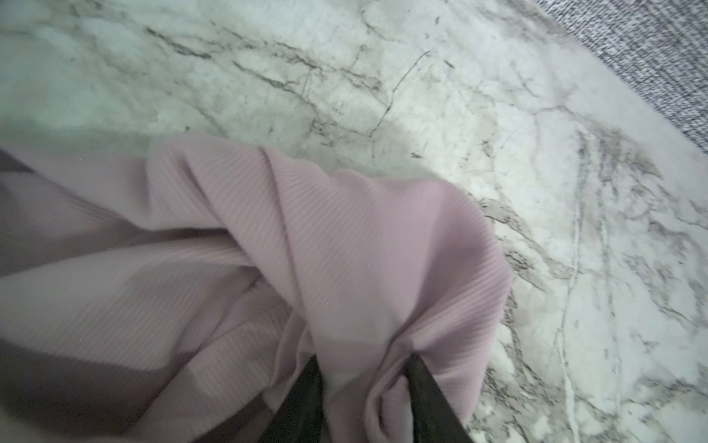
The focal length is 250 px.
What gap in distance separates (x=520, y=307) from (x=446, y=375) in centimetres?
10.2

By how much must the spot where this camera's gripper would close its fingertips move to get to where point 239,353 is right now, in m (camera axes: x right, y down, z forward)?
(-0.049, -0.003, 0.005)

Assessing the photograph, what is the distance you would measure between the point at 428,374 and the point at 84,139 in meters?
0.17

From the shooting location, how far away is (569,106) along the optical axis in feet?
0.67

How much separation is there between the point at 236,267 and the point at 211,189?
3.4 centimetres

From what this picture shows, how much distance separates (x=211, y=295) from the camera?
0.10 metres

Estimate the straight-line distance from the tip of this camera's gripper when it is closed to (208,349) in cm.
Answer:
6.0

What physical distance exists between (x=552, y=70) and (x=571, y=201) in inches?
4.11

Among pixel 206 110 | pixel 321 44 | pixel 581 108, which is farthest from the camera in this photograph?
pixel 581 108

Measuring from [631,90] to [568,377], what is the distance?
256mm

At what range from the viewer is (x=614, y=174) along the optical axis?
0.691ft

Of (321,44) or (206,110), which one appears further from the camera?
(321,44)

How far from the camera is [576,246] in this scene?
186 millimetres

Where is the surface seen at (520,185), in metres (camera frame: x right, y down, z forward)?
(0.113, -0.027, 0.177)

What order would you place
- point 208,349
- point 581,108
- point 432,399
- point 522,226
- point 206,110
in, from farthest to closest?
point 581,108, point 522,226, point 206,110, point 208,349, point 432,399

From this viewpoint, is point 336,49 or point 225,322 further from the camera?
point 336,49

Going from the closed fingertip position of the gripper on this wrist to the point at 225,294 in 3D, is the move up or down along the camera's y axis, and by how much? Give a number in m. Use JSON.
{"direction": "up", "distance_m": 0.024}

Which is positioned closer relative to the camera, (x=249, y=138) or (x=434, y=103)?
(x=249, y=138)

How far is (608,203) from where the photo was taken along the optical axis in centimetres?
20.4

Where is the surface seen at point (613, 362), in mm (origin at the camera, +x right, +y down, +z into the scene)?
(185, 94, 182)

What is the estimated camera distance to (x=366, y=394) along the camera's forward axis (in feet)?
0.30

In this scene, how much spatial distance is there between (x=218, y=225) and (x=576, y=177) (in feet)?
0.82

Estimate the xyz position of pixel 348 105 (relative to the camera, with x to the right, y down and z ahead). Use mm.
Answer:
(-8, -67, 146)

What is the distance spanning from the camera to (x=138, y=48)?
118 millimetres

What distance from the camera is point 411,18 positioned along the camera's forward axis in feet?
0.55

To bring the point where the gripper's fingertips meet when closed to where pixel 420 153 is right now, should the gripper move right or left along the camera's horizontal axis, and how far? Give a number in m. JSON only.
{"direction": "right", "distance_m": 0.037}

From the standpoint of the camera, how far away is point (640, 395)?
18.5cm
